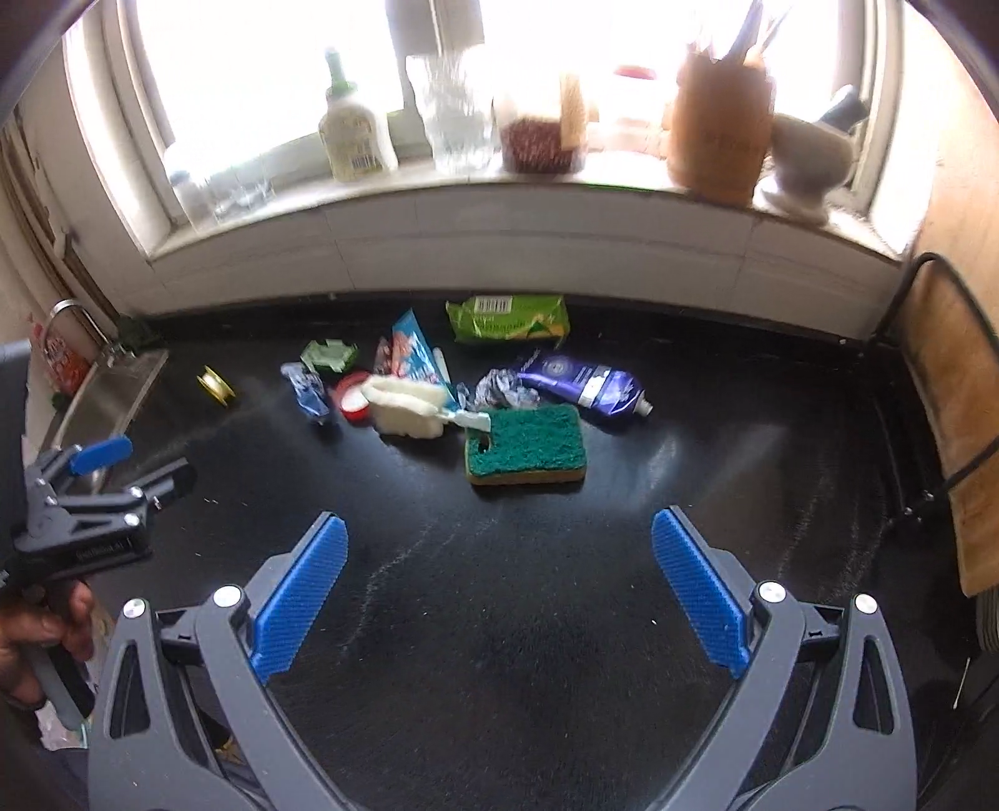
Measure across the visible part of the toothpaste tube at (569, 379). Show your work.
Real size ≈ 13.5 cm
Endpoints: (523, 365), (650, 405)
Size in the image = √((650 - 523)² + (405 - 365)²) = 133 px
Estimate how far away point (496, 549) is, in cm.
30.5
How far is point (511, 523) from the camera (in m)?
0.32
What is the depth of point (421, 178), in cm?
33.4
